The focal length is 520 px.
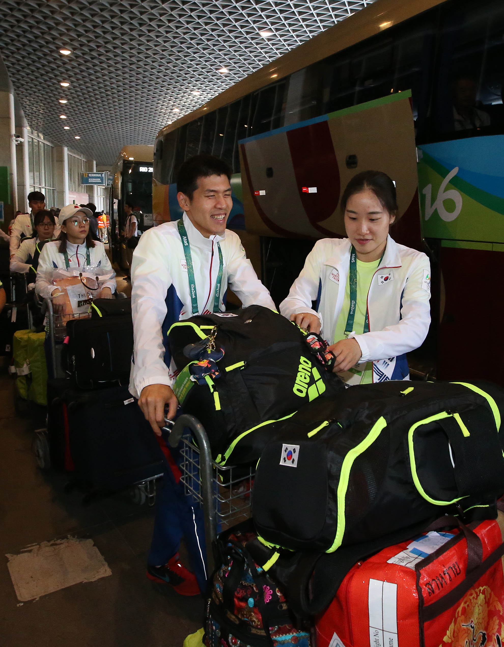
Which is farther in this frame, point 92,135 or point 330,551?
point 92,135

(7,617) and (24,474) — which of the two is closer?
(7,617)

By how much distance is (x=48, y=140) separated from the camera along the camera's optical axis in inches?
1212

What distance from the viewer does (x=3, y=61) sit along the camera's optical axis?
14.6 metres

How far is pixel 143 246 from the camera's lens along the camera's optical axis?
83.4 inches

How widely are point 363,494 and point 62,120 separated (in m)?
26.2

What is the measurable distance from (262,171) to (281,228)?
668 mm

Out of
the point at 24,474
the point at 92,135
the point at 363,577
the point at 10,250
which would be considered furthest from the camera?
the point at 92,135

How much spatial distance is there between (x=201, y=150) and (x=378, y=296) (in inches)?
259

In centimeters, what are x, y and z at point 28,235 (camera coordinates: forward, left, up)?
(806, 348, 137)

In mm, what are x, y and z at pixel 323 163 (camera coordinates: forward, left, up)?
(4773, -655, 1476)

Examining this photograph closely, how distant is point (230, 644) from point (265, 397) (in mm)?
673

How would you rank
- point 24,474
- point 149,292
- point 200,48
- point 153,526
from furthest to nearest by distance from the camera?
point 200,48
point 24,474
point 153,526
point 149,292

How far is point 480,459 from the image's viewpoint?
1.32 m

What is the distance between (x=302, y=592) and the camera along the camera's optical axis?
1.20 metres

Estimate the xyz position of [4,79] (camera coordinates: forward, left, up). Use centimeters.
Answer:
(1514, 723, 712)

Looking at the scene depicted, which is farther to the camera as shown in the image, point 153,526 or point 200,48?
point 200,48

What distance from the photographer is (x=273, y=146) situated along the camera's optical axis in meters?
5.45

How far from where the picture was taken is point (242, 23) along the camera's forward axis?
36.9 feet

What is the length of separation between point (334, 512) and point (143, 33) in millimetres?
13343

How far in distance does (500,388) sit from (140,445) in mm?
2202

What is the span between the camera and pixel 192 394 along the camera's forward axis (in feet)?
5.06

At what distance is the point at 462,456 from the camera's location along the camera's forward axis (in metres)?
1.30
